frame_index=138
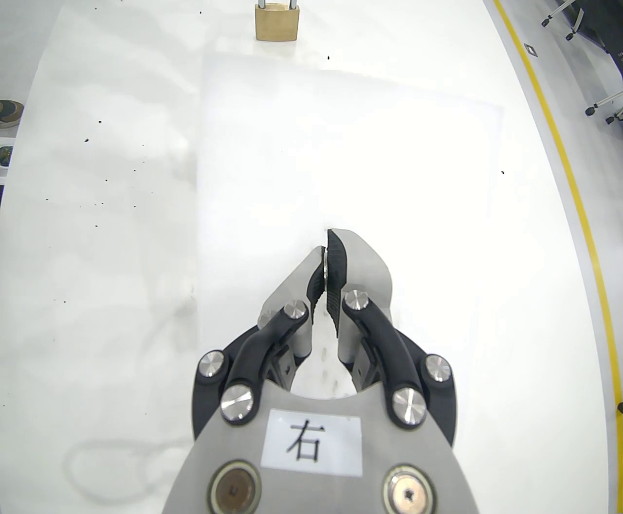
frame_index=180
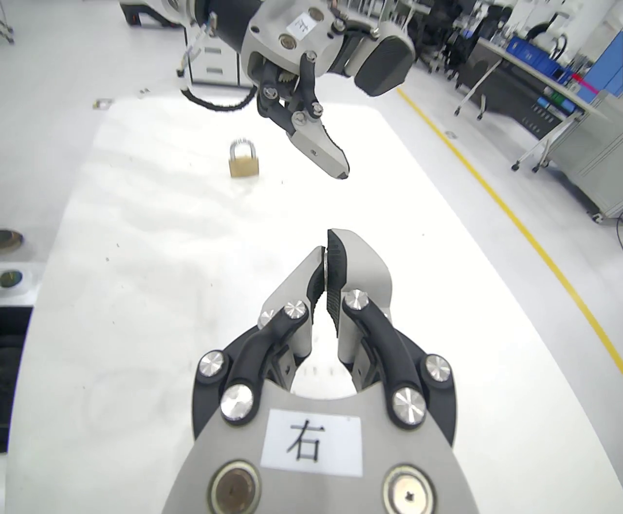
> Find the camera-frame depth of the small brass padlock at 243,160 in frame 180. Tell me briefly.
Somewhere near 35.8cm.
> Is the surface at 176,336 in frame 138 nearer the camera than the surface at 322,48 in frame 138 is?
Yes.
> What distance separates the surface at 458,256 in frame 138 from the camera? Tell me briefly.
Close to 22.9cm.
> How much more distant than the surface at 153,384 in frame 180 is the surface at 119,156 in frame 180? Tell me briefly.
16.1cm.
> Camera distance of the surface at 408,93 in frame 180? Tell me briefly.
Close to 285.8cm.
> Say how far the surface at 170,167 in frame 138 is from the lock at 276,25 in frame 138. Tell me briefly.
roughly 18.4cm
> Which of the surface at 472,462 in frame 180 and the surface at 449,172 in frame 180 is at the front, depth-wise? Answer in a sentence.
That would be the surface at 472,462 in frame 180.
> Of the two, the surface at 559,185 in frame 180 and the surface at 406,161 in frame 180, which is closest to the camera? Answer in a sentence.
That's the surface at 406,161 in frame 180.
